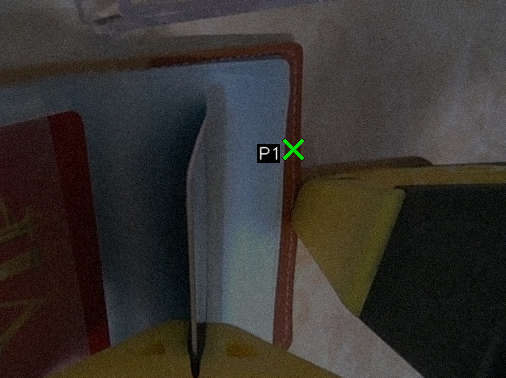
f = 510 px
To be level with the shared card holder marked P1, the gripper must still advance 7 cm.
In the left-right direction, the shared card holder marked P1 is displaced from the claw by 3 cm right.
